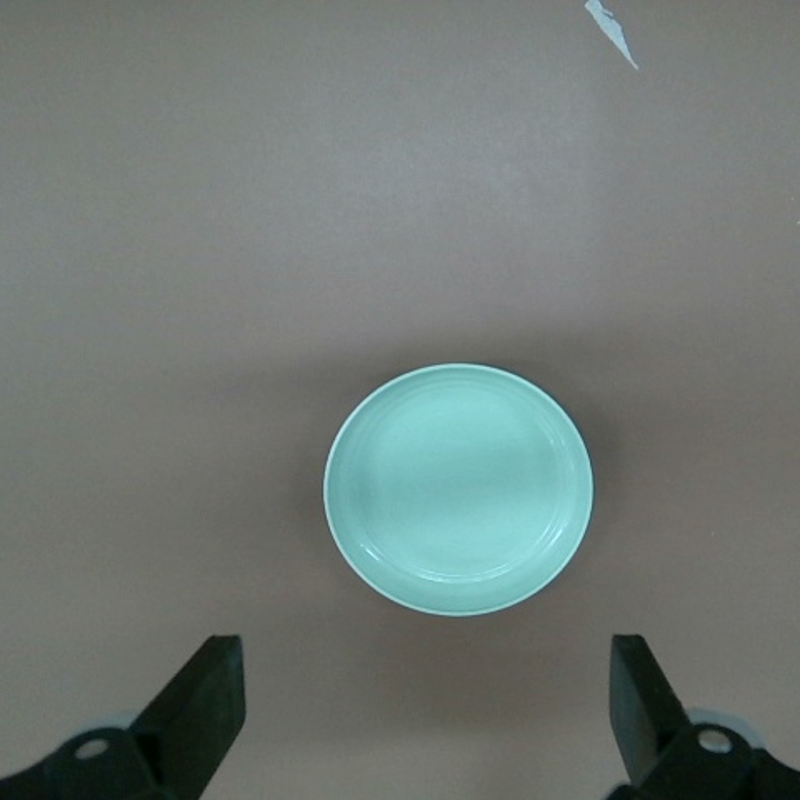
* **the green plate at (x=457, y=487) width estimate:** 19.3cm
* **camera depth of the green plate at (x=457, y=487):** 49.3cm
